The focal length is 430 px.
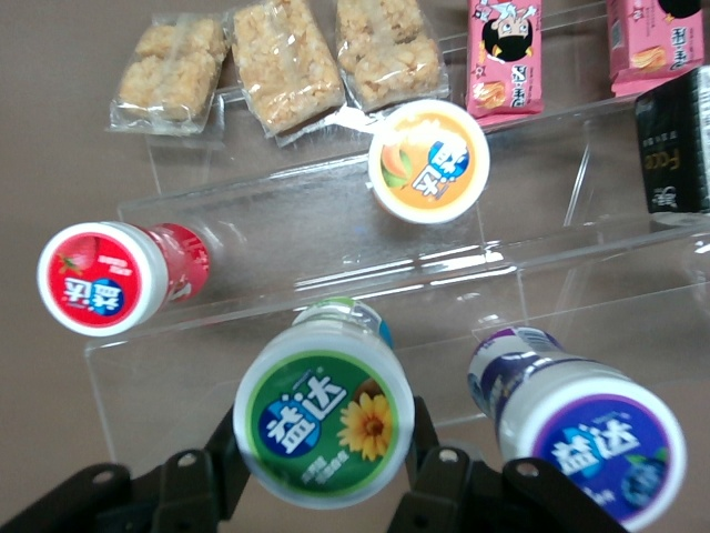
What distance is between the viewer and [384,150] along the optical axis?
0.19 meters

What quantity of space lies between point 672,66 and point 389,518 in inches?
16.46

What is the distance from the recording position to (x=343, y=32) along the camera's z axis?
319mm

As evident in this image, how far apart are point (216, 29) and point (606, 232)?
35.5 cm

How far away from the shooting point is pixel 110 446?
385mm

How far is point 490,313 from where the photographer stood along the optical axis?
0.37 metres

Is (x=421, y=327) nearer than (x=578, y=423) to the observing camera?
No

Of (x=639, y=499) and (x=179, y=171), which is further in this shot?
(x=179, y=171)

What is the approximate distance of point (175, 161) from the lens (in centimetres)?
36.2

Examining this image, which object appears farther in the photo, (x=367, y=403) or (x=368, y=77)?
(x=368, y=77)

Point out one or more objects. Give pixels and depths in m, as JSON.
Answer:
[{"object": "gum", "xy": [323, 412], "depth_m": 0.124}]

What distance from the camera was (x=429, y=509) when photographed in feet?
0.26

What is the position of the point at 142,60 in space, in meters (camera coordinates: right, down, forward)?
(-0.164, -0.156, 0.320)

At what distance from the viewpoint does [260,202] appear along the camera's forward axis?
1.190 feet

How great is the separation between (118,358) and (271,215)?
0.620 feet

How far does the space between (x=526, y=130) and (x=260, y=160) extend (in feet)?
0.73

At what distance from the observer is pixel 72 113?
362mm

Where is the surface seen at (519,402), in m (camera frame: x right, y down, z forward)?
(0.055, 0.047, 0.148)
